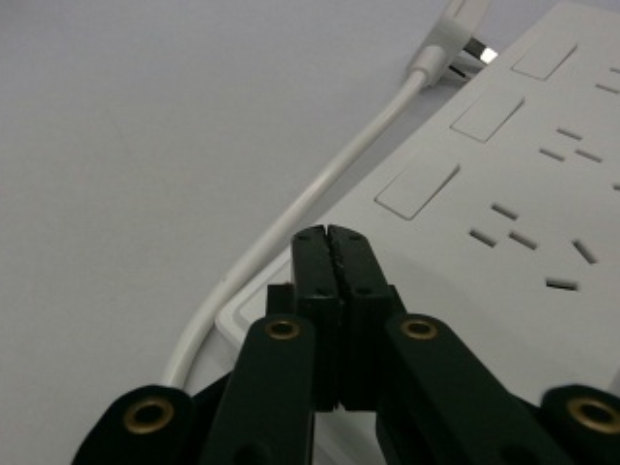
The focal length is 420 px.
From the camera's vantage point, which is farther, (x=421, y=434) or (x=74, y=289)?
(x=74, y=289)

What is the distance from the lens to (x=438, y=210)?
132mm

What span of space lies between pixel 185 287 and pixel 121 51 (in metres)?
0.18

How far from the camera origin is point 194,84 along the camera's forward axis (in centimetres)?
22.5

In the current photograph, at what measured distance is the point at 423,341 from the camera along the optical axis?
6.7 cm

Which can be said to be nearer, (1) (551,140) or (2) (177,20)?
(1) (551,140)

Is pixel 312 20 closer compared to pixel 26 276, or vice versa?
pixel 26 276

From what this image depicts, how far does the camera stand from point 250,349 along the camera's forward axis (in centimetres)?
6.5

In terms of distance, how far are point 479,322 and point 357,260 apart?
4.6 centimetres

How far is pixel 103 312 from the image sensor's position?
146mm

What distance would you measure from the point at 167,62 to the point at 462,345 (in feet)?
0.77

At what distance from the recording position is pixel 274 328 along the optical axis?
0.07 meters

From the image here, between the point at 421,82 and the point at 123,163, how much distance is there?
0.452ft

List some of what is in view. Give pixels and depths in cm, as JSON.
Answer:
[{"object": "switch", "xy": [417, 188], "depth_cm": 13.7}]

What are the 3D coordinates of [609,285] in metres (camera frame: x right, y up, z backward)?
(0.078, -0.014, -0.114)

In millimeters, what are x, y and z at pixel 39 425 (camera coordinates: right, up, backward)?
(-83, -59, -124)

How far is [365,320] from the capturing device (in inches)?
2.94

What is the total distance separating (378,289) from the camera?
0.08m
